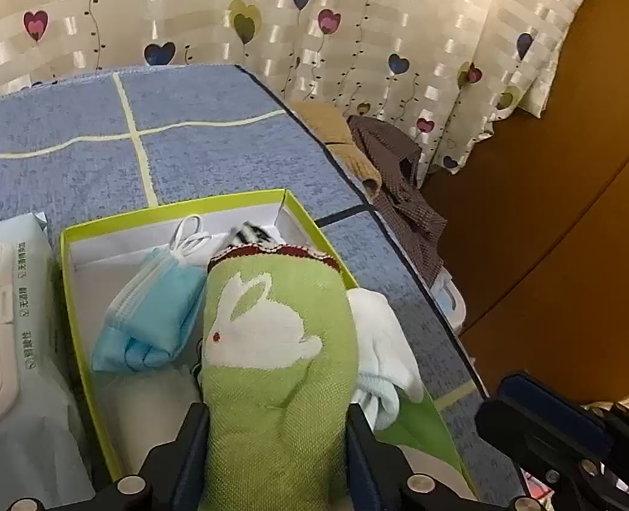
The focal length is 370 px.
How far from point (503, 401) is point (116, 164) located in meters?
0.305

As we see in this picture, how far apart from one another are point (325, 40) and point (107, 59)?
1.192 feet

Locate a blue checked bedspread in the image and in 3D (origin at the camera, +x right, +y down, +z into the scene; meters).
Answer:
(213,115), at (-0.099, -0.148, 0.355)

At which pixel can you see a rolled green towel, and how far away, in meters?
(280, 373), 0.112 meters

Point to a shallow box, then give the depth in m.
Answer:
(178, 213), 0.219 m

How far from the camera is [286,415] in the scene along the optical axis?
4.08 inches

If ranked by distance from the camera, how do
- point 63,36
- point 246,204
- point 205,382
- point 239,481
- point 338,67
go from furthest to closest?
point 338,67, point 63,36, point 246,204, point 205,382, point 239,481

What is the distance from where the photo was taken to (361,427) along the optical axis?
0.324 ft

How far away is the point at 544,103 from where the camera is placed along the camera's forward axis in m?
0.685

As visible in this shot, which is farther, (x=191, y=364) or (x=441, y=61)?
(x=441, y=61)

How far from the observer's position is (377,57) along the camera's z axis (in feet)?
2.261

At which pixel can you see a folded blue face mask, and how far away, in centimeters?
(148, 312), 13.9 centimeters

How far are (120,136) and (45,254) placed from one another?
0.627 feet

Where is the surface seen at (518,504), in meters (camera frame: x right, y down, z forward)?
(0.050, 0.053, 0.061)

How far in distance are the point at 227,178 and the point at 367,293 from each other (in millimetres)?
164

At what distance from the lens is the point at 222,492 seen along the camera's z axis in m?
0.087

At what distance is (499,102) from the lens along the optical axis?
0.706m

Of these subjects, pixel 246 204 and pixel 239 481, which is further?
pixel 246 204

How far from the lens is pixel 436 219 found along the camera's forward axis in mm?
790

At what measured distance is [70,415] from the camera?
0.100 m

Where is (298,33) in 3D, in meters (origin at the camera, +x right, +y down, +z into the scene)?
(-0.014, -0.369, 0.531)
